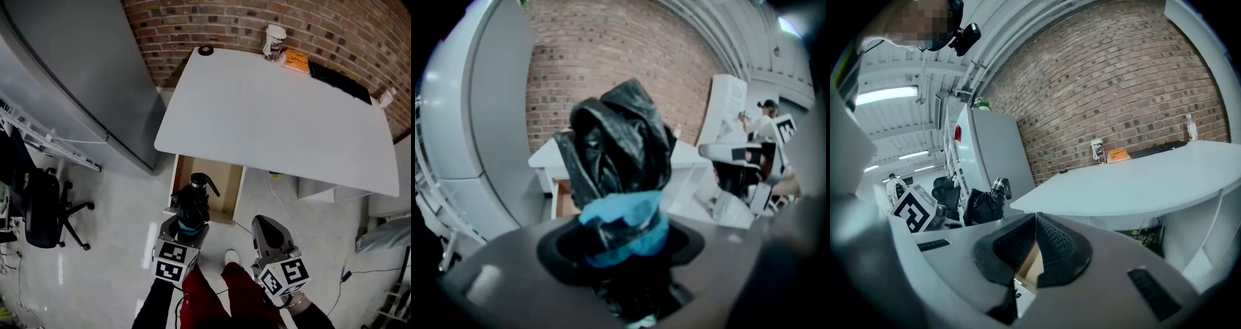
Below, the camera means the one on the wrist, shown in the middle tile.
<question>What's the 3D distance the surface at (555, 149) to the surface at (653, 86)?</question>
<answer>982 millimeters.</answer>
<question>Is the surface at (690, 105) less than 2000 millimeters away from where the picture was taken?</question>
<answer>Yes.</answer>
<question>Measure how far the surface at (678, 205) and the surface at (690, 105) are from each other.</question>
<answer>1256 millimeters.</answer>
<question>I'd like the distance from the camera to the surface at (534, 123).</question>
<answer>581 millimeters.</answer>
